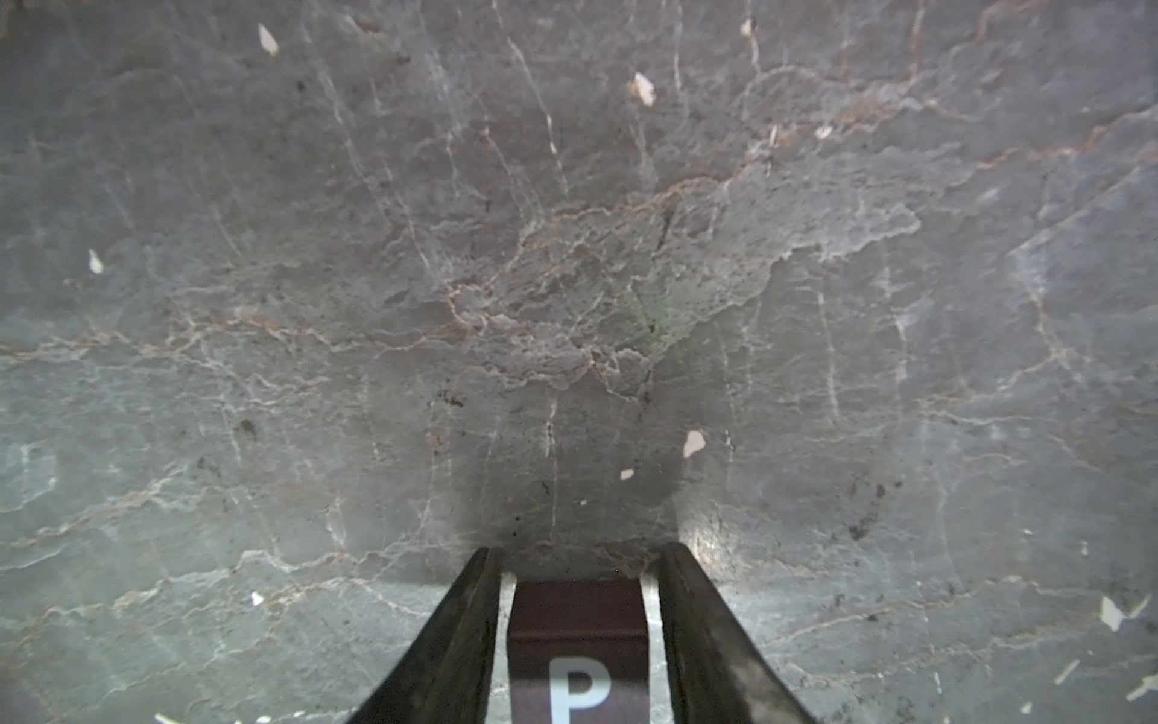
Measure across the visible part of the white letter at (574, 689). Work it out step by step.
True size ≈ 1.3 cm
Opposite edges: (549, 690), (610, 689)
Size in pixels = √((610 − 549)² + (690 − 689)²) = 61 px
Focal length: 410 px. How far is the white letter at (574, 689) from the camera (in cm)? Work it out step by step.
Distance = focal length × true size / size in pixels = 410 × 1.3 / 61 = 8.7 cm
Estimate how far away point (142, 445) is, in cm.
9.2
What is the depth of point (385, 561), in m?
0.097
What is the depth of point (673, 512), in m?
0.093
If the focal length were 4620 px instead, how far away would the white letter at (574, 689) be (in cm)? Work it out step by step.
Distance = focal length × true size / size in pixels = 4620 × 1.3 / 61 = 98.5 cm
